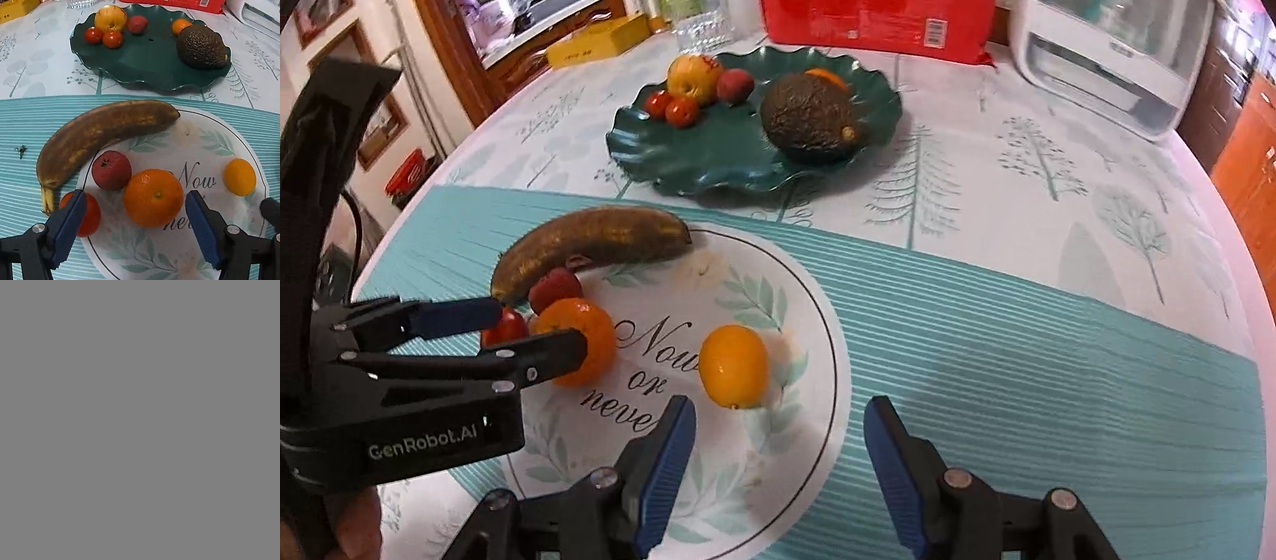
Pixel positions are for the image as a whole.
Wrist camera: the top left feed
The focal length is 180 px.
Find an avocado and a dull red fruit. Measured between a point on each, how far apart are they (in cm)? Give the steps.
Avocado: at (202, 46), depth ~ 18.1 cm
Dull red fruit: at (112, 170), depth ~ 13.5 cm
Offset in the image plane ~ 17.1 cm
Depth offset = 18.1 - 13.5 = 4.6 cm
Straight-line distance = sqrt(offset in the image plane**2 + depth offset**2) = sqrt(17.1**2 + 4.6**2) = 17.7 cm
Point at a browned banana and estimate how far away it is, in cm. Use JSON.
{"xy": [100, 137], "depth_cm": 14.6}
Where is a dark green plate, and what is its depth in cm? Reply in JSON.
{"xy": [150, 67], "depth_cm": 21.5}
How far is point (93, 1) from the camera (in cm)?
32.0
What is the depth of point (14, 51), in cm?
24.2
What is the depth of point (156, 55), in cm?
22.6
